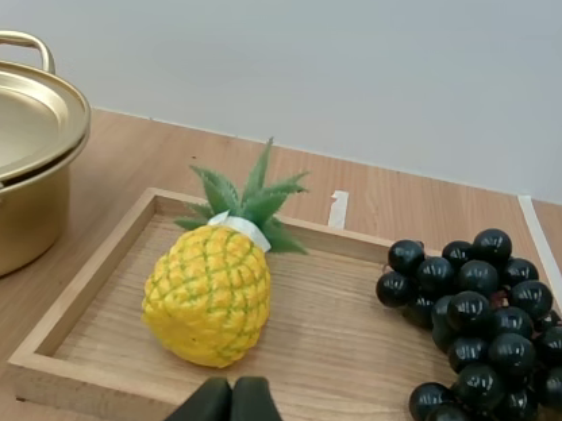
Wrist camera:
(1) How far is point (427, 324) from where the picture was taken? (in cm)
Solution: I'd estimate 29.0cm.
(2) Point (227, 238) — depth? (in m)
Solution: Close to 0.254m.
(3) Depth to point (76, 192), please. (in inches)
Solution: About 15.2in.
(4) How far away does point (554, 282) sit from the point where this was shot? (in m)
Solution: 0.370m or so.
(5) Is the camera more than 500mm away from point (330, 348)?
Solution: No
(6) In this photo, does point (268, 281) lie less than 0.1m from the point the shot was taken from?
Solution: No
